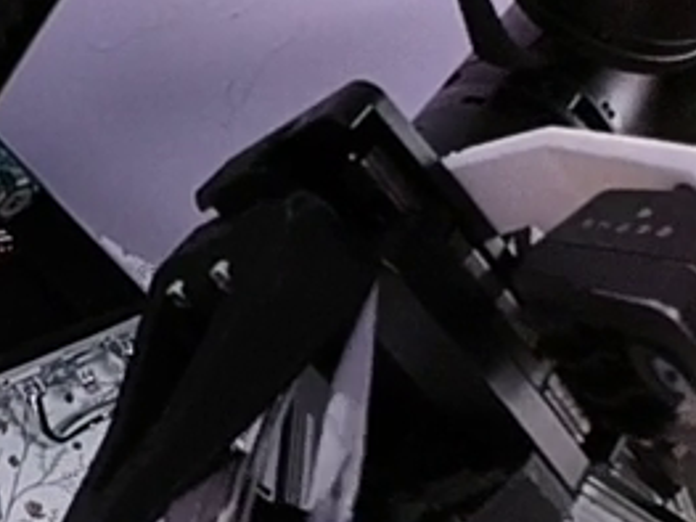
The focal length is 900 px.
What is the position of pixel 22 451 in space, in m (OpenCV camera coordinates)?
(-0.176, 0.105, 0.463)

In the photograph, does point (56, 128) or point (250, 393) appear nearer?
point (250, 393)

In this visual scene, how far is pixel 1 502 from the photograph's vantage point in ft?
1.401

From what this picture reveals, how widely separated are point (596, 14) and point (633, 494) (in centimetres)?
86.2

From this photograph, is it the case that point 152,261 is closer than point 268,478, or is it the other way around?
point 268,478

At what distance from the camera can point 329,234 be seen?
157 mm

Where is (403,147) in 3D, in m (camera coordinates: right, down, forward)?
(0.011, -0.022, 0.173)

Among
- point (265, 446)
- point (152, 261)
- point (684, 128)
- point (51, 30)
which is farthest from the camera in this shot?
point (152, 261)

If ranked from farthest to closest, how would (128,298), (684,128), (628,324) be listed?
(128,298) → (684,128) → (628,324)

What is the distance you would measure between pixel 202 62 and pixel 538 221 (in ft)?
1.818

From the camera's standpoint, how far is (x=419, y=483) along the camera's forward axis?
0.189m

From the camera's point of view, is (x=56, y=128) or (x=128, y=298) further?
(x=56, y=128)

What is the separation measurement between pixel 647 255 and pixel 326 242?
60 mm

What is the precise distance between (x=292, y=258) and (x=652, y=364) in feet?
0.204

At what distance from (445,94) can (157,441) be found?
0.389 ft

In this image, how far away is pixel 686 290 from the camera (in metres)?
0.107

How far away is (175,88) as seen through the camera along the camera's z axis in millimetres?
693

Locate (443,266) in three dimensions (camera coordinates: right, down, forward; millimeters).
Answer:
(18, 1, 172)

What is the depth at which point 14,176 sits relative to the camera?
1.920 feet

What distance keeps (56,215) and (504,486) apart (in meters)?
0.489

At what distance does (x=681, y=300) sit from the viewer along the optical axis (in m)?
0.108

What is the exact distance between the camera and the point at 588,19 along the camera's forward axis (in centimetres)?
19.7

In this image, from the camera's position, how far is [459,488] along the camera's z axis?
0.179 m
